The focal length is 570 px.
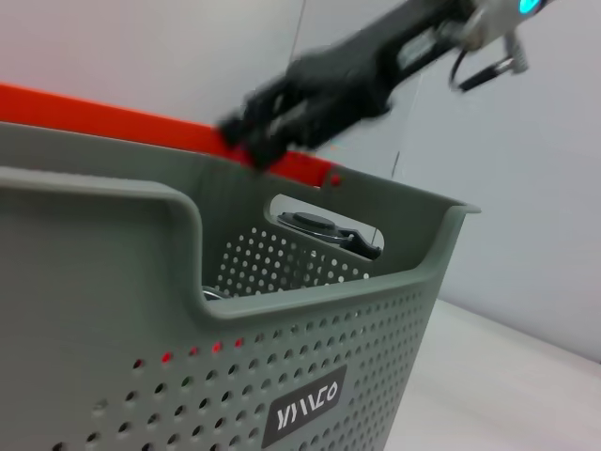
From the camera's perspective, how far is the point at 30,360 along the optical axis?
13.7 cm

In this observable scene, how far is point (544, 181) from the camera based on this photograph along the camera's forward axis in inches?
33.47

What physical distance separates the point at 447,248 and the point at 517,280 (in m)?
0.609

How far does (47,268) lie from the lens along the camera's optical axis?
13.0 centimetres

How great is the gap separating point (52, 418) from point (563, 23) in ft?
2.898

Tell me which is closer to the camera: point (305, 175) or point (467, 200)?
point (305, 175)

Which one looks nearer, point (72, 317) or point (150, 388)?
point (72, 317)

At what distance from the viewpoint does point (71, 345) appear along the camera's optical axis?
14.4 centimetres

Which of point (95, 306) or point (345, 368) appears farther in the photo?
point (345, 368)

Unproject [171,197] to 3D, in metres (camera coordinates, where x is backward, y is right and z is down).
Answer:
(-0.141, -0.030, -0.008)

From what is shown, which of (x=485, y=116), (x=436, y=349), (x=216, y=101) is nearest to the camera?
(x=216, y=101)

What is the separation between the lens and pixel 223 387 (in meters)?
0.197

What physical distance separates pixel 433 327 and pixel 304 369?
1.858 ft

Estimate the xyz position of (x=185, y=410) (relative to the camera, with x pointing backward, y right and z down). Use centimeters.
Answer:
(-18.6, -3.5, 5.9)

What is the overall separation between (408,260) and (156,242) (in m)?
0.285

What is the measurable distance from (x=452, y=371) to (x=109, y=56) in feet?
1.526

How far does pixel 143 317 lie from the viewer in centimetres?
15.8

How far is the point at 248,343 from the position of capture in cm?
20.0

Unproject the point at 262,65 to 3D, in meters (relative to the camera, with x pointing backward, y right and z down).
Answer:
(-0.606, -0.034, -0.173)

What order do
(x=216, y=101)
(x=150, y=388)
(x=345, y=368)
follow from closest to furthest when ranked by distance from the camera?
(x=150, y=388)
(x=345, y=368)
(x=216, y=101)

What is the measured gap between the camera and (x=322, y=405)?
0.855 feet

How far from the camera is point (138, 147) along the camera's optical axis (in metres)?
0.443

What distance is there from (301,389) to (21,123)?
0.259 metres
